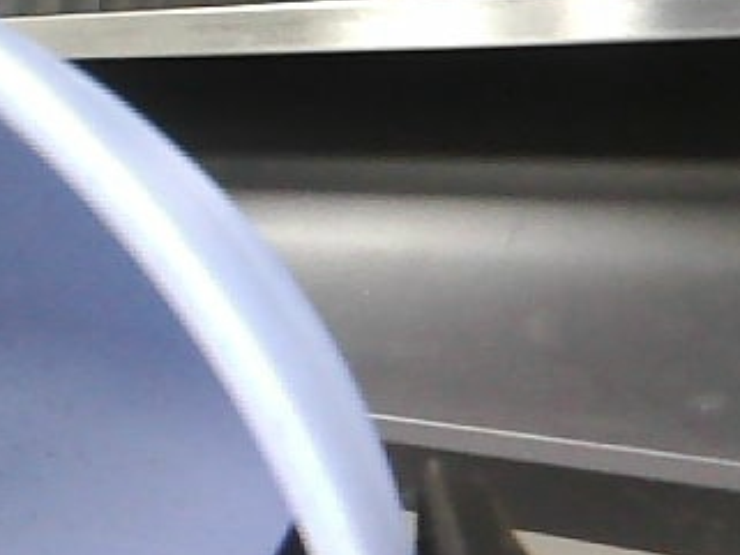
[request] What's the z-distance of pixel [416, 417] from the camera (centimeters)? Answer in a sentence.
[reply] Looking through the camera, pixel [416, 417] is about 31.7 centimeters away.
[request] How far is pixel [134, 97] to pixel [86, 454] (centimeters)? Answer in a sentence.
[reply] Pixel [134, 97] and pixel [86, 454] are 23.6 centimeters apart.
[request] closer one? pixel [28, 489] / pixel [353, 346]
Answer in a sentence.
[reply] Of pixel [28, 489] and pixel [353, 346], the camera is closer to pixel [28, 489].
[request] how much deeper in the frame is pixel [134, 97] than pixel [547, 353]
Report lengths in centimeters. Answer in a sentence.
[reply] Pixel [134, 97] is farther from the camera than pixel [547, 353] by 5.4 centimeters.
